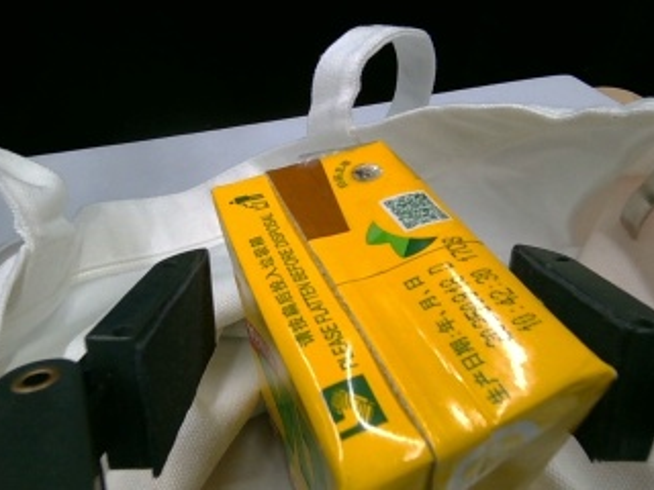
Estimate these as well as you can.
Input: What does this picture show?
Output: A yellow carton with Chinese and English printing sits between two black gripper jaws at the opening of a white fabric bag with handles, against a dark background.
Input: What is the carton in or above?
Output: An open white cloth bag
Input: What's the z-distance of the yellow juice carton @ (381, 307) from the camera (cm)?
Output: Approx. 6.2 centimeters.
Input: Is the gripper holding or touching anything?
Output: The gripper's black jaws are on either side of a yellow drink carton, but it isn't clear whether they are both touching it.
